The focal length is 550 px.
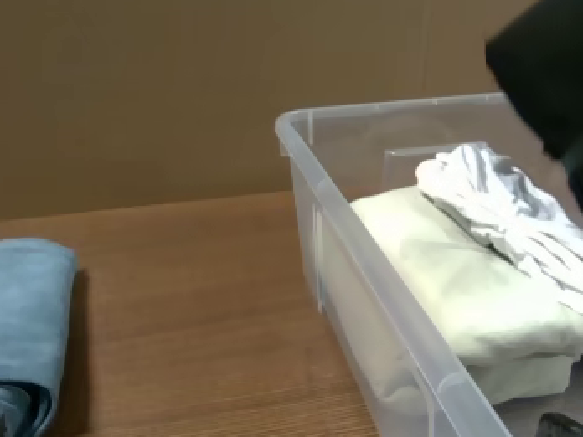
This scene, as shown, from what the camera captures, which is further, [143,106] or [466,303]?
[143,106]

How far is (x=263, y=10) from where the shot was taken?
0.545m

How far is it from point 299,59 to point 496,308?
1.197 feet

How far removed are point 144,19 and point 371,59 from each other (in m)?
0.234

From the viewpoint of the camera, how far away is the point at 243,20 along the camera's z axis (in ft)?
1.789

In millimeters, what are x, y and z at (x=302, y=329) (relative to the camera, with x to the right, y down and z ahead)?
(8, 82, 401)

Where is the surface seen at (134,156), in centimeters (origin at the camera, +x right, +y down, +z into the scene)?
(-16.9, -6.6, 58.4)

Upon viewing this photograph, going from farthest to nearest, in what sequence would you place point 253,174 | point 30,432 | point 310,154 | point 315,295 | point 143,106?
point 253,174, point 143,106, point 315,295, point 310,154, point 30,432

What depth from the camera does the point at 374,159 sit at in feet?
1.495

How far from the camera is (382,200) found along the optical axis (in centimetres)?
41.0

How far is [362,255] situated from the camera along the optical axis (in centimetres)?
25.8

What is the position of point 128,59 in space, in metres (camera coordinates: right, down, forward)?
(-0.161, -0.157, 0.540)

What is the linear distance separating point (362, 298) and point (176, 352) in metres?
0.157

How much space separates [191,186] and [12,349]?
320 millimetres

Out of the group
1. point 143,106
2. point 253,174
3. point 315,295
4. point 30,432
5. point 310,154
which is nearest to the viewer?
point 30,432

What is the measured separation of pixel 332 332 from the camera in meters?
0.395

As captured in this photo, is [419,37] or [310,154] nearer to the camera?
[310,154]

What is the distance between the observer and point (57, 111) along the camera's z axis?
1.801ft

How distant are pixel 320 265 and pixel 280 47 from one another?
0.275 meters

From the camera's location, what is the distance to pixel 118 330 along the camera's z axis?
0.406 m

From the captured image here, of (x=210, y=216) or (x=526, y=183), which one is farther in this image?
(x=210, y=216)

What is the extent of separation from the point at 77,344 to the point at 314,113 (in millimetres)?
252

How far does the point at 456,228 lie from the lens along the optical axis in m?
0.367
